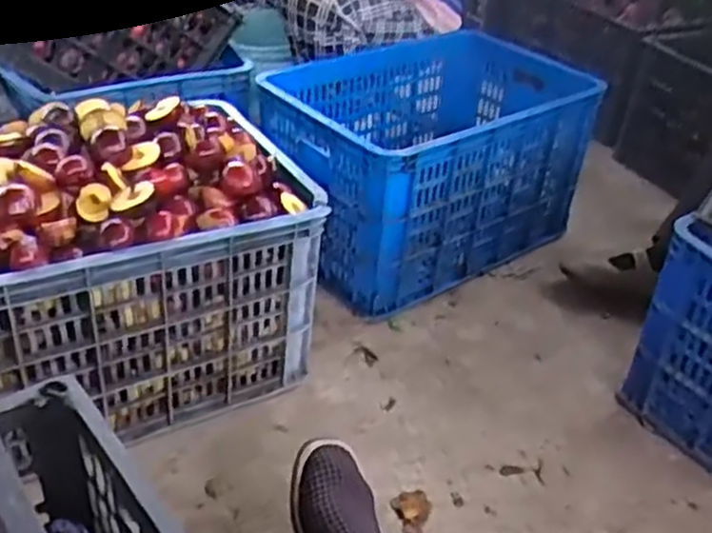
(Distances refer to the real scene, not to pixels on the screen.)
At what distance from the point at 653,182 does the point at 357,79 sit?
645 millimetres

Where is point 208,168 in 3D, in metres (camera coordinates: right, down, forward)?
(-0.181, -0.120, 0.936)

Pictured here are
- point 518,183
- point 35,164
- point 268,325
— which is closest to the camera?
point 35,164

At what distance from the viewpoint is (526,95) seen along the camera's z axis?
1.405 metres

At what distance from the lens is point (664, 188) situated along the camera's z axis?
4.954 feet

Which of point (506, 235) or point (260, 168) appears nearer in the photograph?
point (260, 168)

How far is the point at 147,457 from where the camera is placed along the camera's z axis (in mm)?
982

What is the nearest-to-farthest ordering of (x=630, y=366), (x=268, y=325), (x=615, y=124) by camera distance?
1. (x=268, y=325)
2. (x=630, y=366)
3. (x=615, y=124)

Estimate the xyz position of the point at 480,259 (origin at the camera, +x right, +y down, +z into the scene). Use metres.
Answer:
(0.223, -0.013, 1.362)

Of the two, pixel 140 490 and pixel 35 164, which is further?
pixel 35 164

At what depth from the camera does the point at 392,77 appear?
1.472 meters

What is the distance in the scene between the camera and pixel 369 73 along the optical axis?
1.444 metres

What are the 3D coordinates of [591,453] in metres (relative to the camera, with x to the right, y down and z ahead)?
(0.321, 0.255, 1.034)

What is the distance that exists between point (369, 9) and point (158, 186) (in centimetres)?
64.7

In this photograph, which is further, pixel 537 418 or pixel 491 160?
pixel 491 160

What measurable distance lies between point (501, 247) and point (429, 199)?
289 mm

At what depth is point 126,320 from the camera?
0.890m

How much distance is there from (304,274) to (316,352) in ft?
0.718

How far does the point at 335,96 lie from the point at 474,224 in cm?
36.8

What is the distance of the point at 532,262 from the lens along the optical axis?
1.441 m

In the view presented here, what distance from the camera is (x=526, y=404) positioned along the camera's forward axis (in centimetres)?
110.3

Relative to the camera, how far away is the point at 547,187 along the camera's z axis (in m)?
1.371

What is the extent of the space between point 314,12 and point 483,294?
1.849 ft
